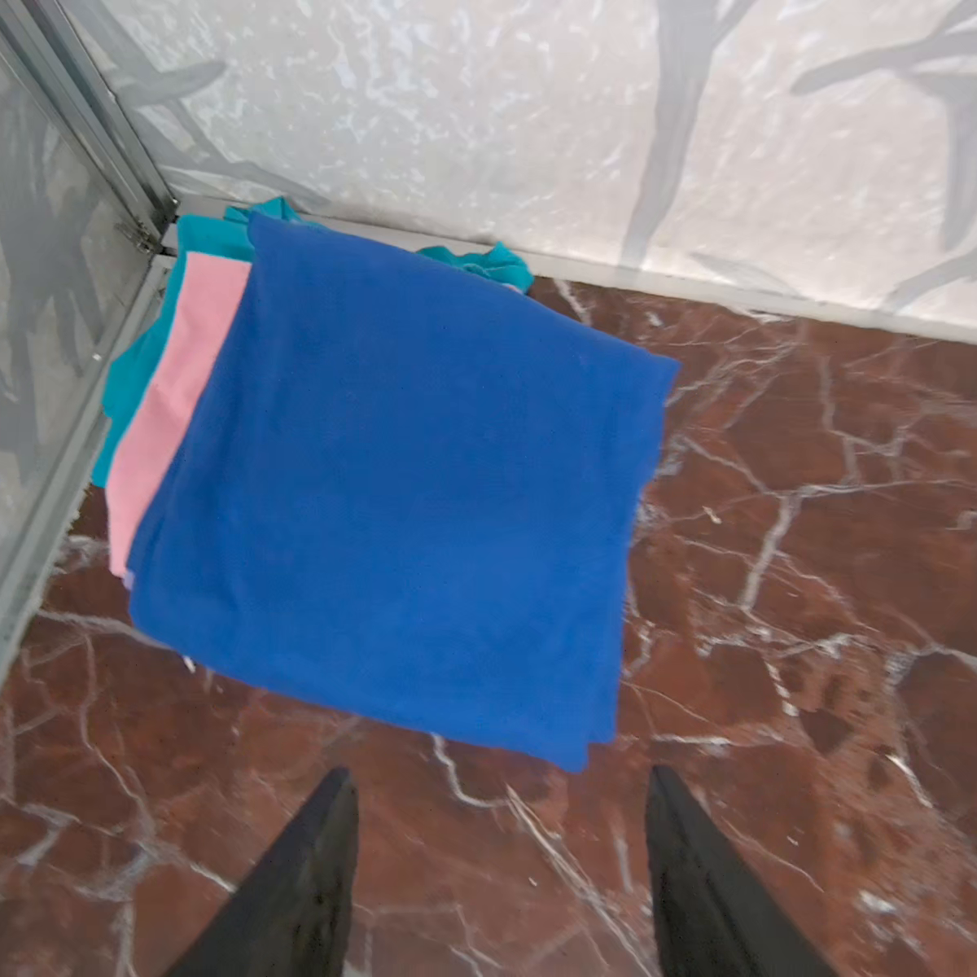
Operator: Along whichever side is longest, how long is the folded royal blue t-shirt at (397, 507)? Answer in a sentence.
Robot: It measures roughly 31.7 cm.
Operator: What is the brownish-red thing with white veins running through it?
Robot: A marble-look surface
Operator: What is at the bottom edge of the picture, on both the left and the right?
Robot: They are the two dark fingers of a gripper.
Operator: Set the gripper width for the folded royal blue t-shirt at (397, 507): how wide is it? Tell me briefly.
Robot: Roughly 22.3 cm.
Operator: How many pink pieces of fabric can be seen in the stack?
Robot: There is one pink piece of fabric.
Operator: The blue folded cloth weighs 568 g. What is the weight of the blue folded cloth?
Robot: The blue folded cloth weighs 568 g.
